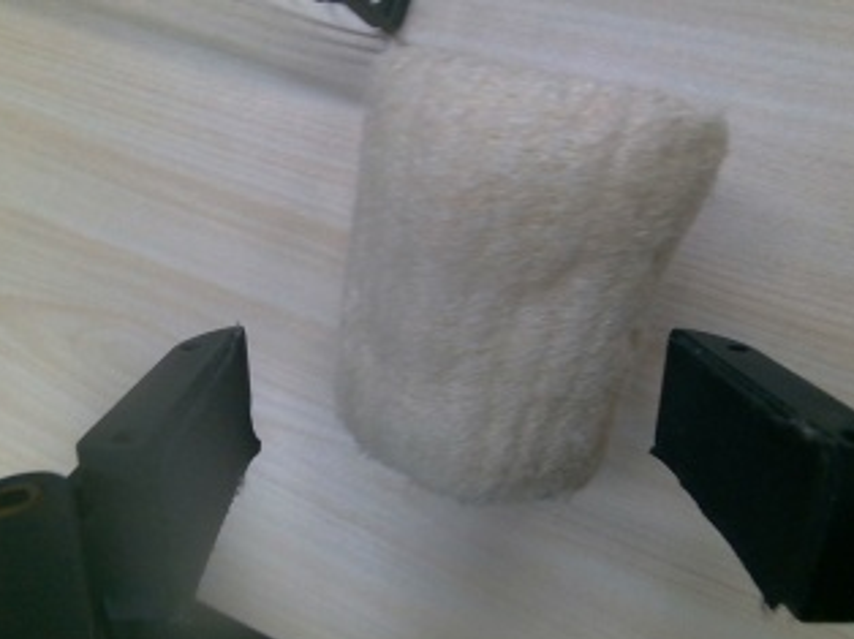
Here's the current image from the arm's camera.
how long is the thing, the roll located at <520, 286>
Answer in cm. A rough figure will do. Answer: 8 cm
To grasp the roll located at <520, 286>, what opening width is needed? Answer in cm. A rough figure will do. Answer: 5 cm
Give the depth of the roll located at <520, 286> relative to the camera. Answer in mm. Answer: 98 mm
